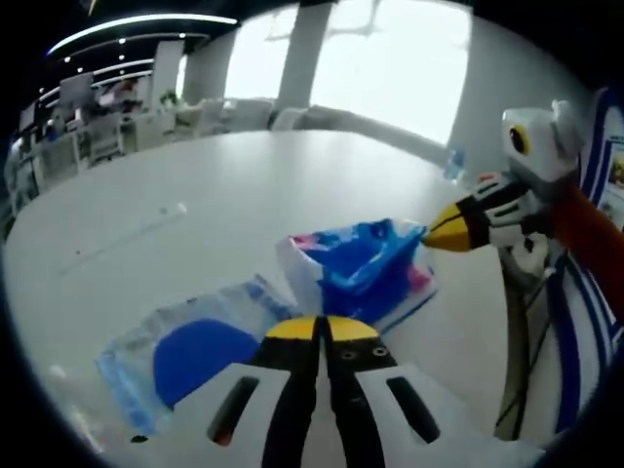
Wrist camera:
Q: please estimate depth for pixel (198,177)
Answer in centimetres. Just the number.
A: 43.1
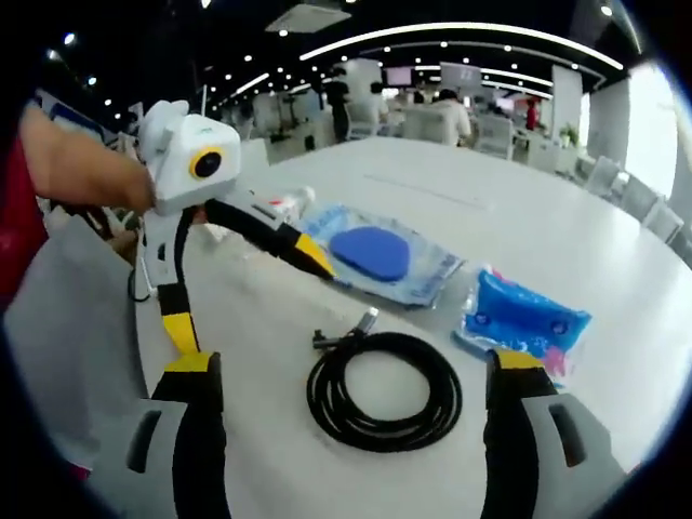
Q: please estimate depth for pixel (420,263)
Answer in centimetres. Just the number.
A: 26.1
